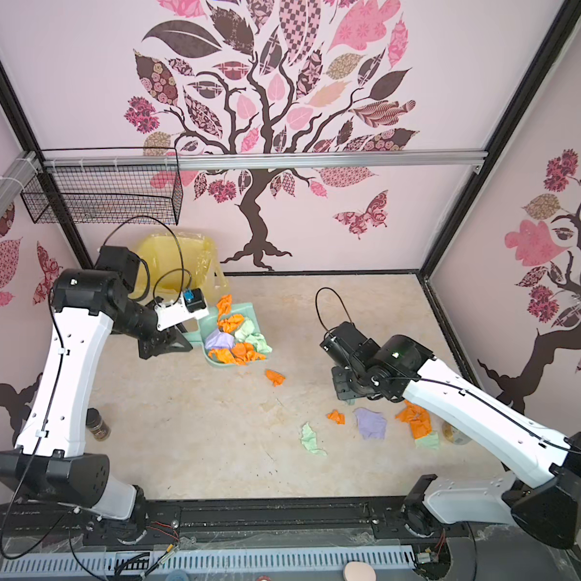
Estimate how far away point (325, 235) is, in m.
1.181
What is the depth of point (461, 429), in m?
0.478
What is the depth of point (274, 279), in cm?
122.9
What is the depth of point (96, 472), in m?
0.463
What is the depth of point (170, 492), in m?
0.804
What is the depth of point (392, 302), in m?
1.157
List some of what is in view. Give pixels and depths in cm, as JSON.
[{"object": "purple paper front cluster", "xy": [372, 425], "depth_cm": 89.2}]
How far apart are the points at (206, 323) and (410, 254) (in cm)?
85.2
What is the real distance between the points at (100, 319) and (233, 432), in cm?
55.1
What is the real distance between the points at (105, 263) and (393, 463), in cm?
78.1
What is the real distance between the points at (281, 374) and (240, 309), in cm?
30.9
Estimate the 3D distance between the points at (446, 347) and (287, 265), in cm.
55.8
